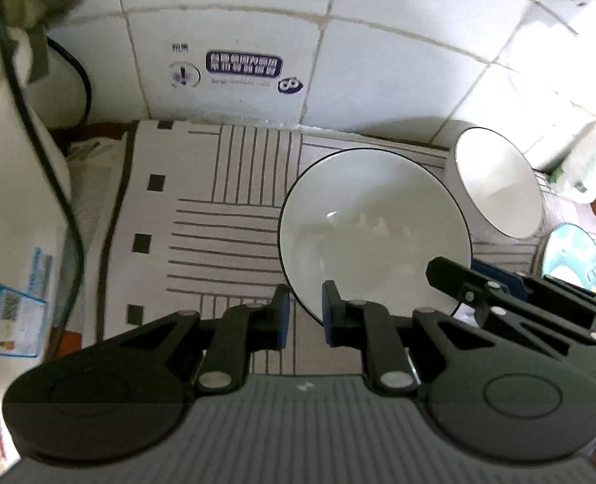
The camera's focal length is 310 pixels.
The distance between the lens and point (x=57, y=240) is 18.0 centimetres.
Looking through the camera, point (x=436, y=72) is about 22.9 centimetres away.
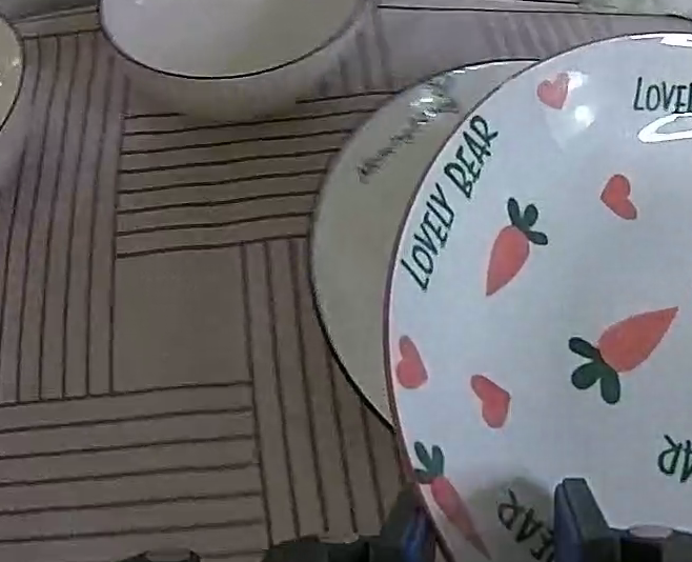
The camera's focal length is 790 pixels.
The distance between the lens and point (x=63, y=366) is 30.6 centimetres.
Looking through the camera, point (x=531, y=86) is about 19.0 centimetres away.
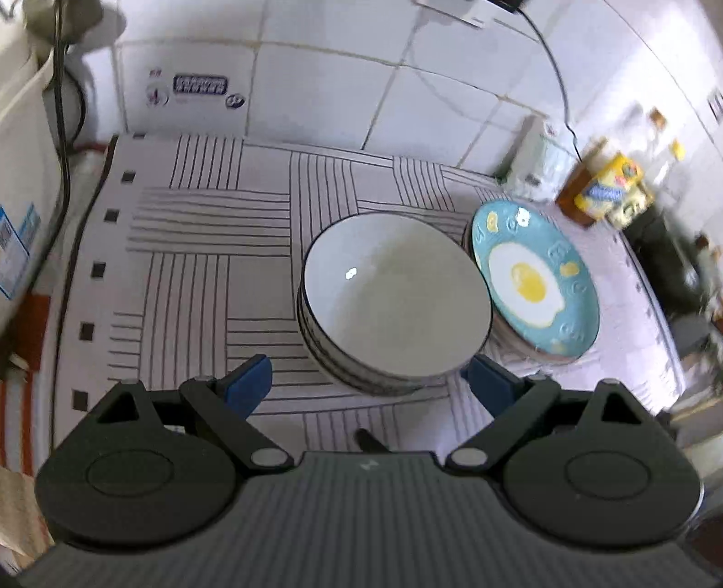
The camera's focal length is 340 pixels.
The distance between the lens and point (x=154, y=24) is 20.6 centimetres.
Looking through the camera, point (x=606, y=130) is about 41.9 centimetres away.
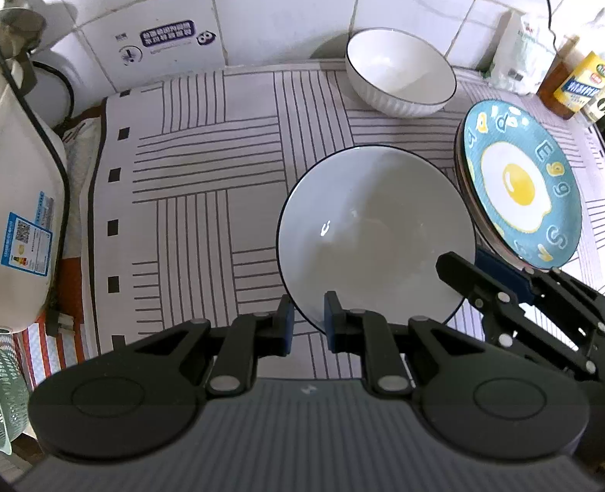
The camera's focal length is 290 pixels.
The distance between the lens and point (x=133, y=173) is 25.3 centimetres.
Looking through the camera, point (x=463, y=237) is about 15.5 centimetres away.
